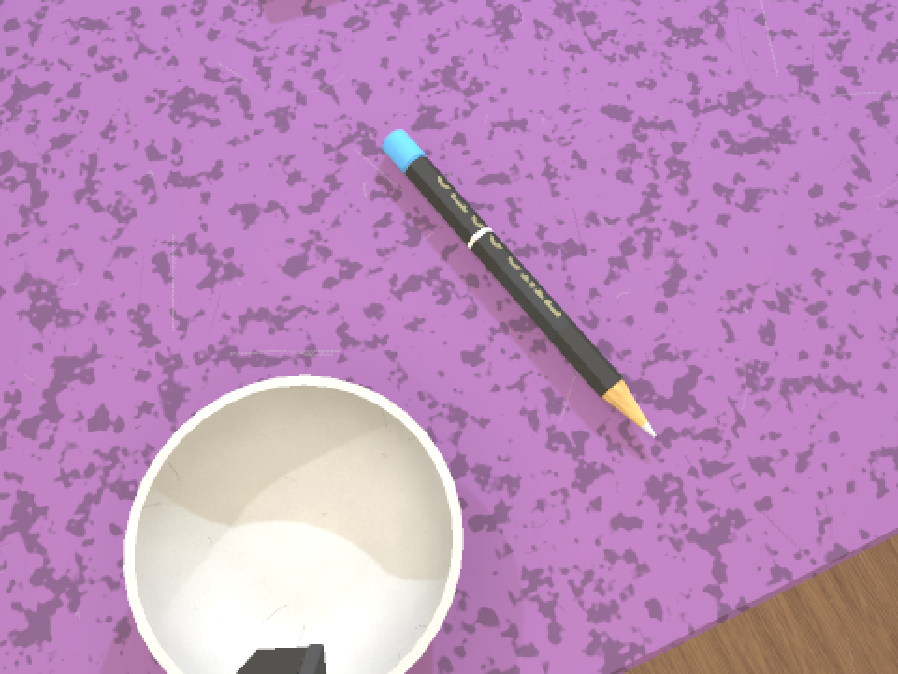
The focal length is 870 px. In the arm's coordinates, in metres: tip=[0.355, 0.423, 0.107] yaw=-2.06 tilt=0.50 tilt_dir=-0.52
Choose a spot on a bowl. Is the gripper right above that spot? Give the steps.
Bowl: pixel (294, 532)
Going straight down, the gripper lands at: (555, 615)
Offset right in the image ≈ -0.081 m
Offset up in the image ≈ 0.028 m
Image right, in the arm's axes = (cos(yaw), sin(yaw)) = (cos(-2.06), sin(-2.06)) = (-0.470, -0.883)
Image up, in the arm's axes = (-sin(yaw), cos(yaw)) = (0.883, -0.470)
Move = offset right × image right + offset up × image up = -0.081 × (-0.470, -0.883) + 0.028 × (0.883, -0.470) = (0.063, 0.058) m
Target = tip + move = (0.355, 0.423) + (0.063, 0.058) = (0.418, 0.481) m
Length of the move = √(0.063² + 0.058²) = 0.086 m
Lined up (within 0.02 m)? 0.086 ≥ 0.02, so no
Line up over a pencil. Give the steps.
Pencil: pixel (513, 276)
Going straight down, the gripper lands at: (555, 615)
Offset right in the image ≈ -0.007 m
Offset up in the image ≈ 0.109 m
Image right, in the arm's axes = (cos(yaw), sin(yaw)) = (cos(-2.06), sin(-2.06)) = (-0.470, -0.883)
Image up, in the arm's axes = (-sin(yaw), cos(yaw)) = (0.883, -0.470)
Move = offset right × image right + offset up × image up = -0.007 × (-0.470, -0.883) + 0.109 × (0.883, -0.470) = (0.100, -0.045) m
Target = tip + move = (0.355, 0.423) + (0.100, -0.045) = (0.455, 0.378) m
Length of the move = √(0.100² + (-0.045)²) = 0.110 m
Lined up before the move (within 0.02 m)? 0.110 ≥ 0.02, so no
